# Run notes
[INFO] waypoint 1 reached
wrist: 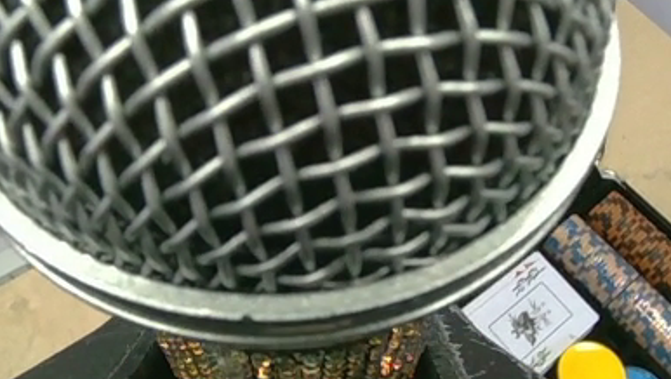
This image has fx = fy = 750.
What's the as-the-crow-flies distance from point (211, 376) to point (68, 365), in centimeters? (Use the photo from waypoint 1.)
1.9 cm
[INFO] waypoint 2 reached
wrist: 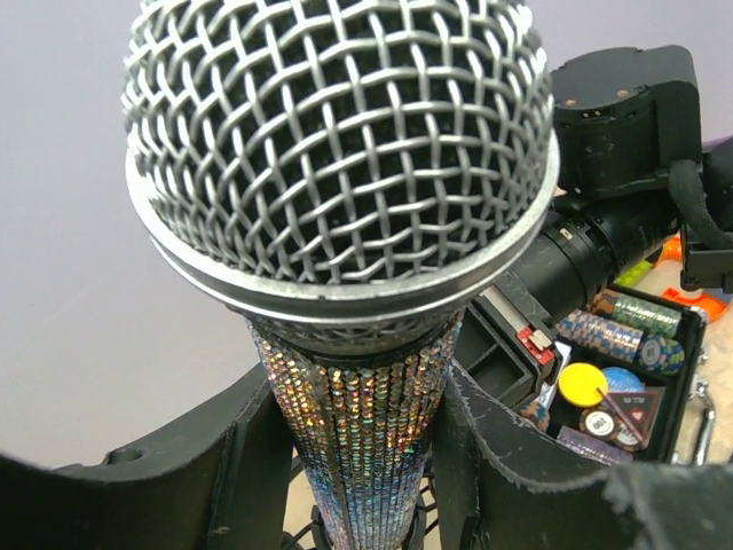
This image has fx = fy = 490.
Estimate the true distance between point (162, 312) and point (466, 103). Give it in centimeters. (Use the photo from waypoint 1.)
2.9 cm
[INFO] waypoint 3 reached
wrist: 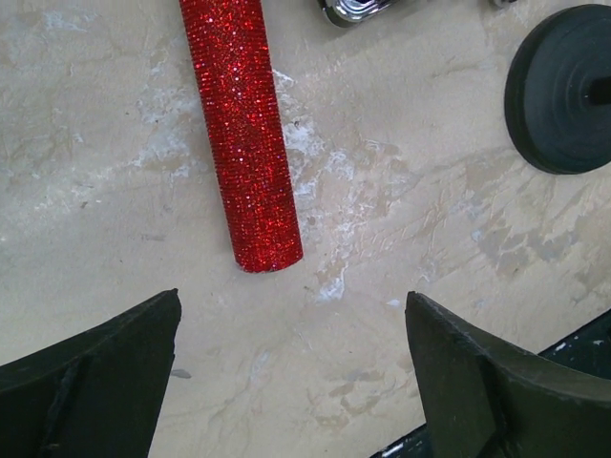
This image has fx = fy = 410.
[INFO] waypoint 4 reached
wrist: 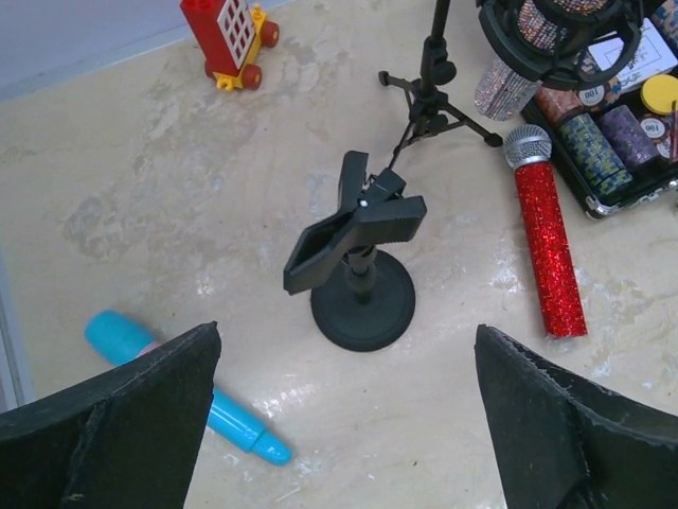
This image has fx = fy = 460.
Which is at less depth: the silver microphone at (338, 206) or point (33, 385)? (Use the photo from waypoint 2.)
the silver microphone at (338, 206)
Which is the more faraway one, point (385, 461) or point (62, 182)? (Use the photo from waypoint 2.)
point (62, 182)
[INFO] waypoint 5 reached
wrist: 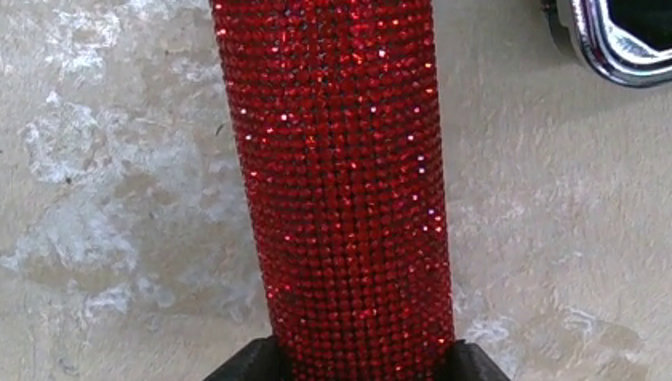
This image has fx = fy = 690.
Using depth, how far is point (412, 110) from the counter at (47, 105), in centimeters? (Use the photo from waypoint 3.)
20.8 cm
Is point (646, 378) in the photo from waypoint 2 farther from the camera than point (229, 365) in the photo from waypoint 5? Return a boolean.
true
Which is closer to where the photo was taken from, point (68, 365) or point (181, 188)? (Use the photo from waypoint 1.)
point (181, 188)
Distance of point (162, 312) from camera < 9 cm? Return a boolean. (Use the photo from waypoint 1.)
true
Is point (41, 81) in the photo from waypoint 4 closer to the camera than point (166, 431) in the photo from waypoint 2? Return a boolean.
false
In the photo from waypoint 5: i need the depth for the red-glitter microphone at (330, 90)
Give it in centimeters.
11.3 cm
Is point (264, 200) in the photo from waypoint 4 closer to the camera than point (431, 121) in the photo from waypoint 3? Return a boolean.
false
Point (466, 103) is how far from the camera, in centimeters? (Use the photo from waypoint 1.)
5.4 cm
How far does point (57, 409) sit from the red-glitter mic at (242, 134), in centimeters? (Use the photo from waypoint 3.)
15.2 cm
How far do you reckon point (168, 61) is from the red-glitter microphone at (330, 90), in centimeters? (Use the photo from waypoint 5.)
5.3 cm
